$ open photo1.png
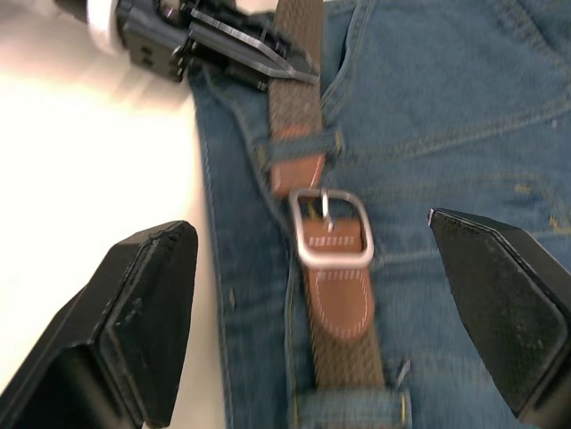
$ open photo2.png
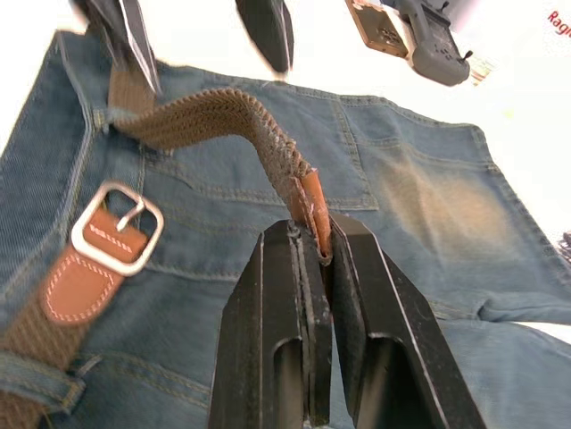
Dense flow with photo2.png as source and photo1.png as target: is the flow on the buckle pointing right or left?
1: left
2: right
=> 2
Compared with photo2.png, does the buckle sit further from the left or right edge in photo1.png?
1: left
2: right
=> 1
